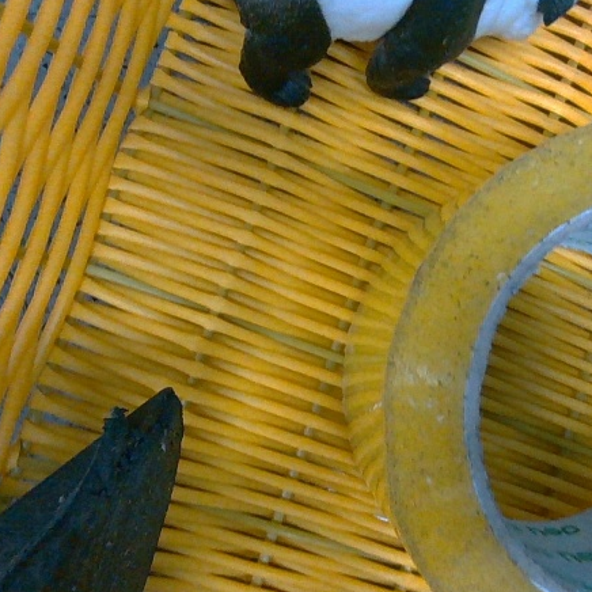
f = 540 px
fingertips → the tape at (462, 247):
32mm
